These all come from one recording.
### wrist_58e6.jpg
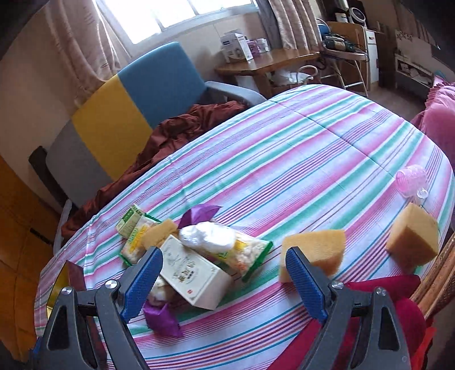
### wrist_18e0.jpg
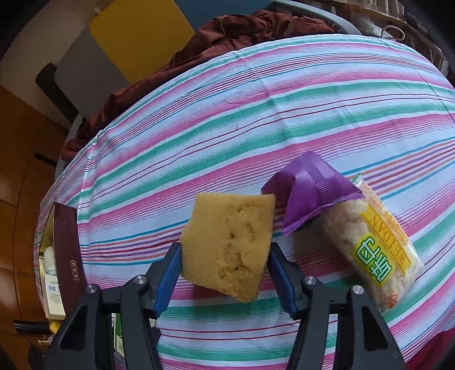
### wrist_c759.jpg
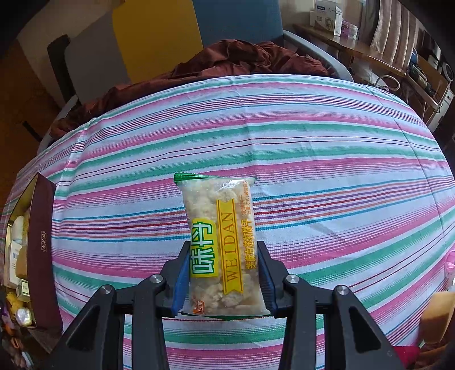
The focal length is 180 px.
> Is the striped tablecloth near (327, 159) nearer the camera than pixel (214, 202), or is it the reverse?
pixel (214, 202)
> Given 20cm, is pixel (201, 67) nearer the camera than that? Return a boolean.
false
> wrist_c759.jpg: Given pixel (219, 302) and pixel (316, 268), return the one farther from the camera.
pixel (316, 268)
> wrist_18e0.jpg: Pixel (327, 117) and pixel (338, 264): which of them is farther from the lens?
pixel (327, 117)
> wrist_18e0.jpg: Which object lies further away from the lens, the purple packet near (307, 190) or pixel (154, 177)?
pixel (154, 177)
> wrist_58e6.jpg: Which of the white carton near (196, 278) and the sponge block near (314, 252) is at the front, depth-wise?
the sponge block
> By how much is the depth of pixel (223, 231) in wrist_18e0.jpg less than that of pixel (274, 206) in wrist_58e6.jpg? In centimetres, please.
14cm
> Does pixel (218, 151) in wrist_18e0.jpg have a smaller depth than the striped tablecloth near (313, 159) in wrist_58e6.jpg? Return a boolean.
true
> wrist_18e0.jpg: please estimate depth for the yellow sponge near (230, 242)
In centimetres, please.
approximately 10cm
